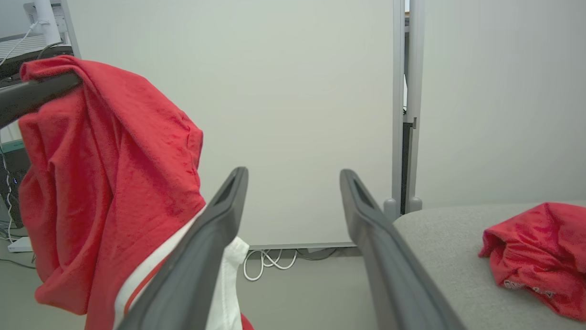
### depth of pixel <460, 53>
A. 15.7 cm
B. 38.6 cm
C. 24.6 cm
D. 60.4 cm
D. 60.4 cm

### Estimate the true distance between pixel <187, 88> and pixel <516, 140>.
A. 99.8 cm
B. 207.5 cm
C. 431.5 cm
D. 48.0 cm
A. 99.8 cm

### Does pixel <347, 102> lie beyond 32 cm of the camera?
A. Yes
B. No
A. Yes

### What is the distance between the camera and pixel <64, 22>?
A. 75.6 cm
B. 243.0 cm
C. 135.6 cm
A. 75.6 cm

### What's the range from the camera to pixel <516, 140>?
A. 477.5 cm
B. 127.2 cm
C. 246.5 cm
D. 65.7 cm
D. 65.7 cm

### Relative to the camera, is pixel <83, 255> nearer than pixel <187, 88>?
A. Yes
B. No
A. Yes

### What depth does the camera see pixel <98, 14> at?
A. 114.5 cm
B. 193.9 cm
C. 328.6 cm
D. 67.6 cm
D. 67.6 cm

